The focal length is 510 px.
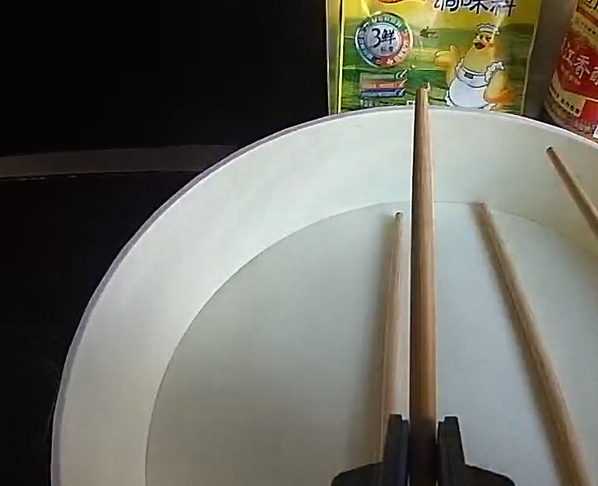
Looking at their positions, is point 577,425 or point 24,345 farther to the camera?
point 24,345

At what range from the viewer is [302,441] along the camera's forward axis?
0.195 metres

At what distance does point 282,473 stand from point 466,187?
0.167 metres

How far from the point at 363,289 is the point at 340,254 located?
0.023 meters

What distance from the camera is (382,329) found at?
8.71 inches

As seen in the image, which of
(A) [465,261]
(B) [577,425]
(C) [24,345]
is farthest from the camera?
(C) [24,345]

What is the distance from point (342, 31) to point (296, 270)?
6.42 inches

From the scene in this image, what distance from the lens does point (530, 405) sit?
0.625 ft

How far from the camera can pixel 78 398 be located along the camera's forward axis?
0.528 ft

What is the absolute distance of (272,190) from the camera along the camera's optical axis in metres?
0.237

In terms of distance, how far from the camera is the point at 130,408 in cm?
19.2

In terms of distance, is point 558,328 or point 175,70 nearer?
point 558,328

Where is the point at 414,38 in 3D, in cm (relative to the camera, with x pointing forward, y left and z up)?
(29.7, -6.7, 13.2)

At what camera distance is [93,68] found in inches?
11.55

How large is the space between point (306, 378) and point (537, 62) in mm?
259

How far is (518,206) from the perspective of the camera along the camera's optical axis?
249mm

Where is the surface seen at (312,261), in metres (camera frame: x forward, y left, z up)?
(0.248, -0.006, -0.009)

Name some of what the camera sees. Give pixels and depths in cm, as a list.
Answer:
- wooden chopstick (424, 280): 14.6 cm
- yellow seasoning pouch (436, 1): 28.4 cm
- white bowl (111, 330): 18.5 cm
